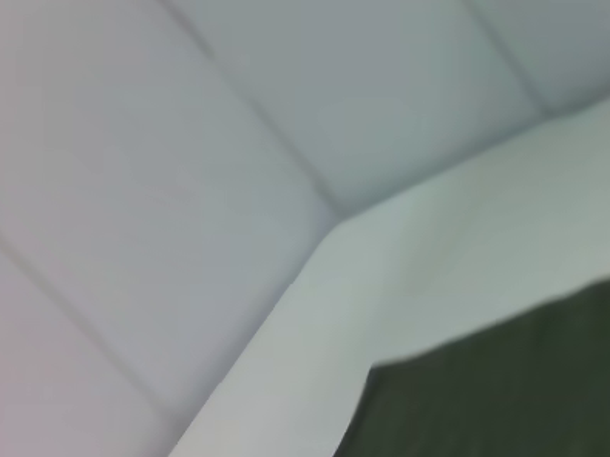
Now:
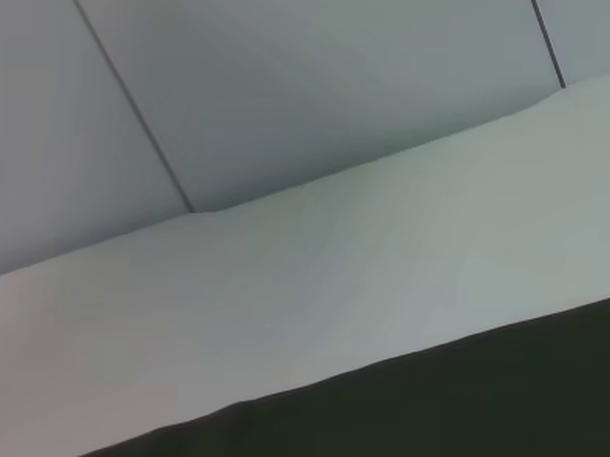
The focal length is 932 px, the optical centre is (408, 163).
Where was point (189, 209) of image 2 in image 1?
[548, 114]
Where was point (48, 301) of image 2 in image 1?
[446, 207]
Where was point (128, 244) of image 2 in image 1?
[501, 152]
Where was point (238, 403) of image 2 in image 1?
[600, 280]
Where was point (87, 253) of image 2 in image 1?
[470, 164]
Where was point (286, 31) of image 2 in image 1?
out of view
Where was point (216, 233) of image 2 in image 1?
[572, 135]
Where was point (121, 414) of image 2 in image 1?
[511, 294]
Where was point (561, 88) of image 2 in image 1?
out of view
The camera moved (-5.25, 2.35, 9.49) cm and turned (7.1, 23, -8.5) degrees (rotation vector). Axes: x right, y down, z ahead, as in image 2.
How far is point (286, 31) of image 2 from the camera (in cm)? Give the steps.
Same point in image 1: out of view, so can't triangulate
Estimated depth ≈ 86.0 cm
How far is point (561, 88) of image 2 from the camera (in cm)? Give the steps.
Same point in image 1: out of view, so can't triangulate
Estimated depth ≈ 86.1 cm
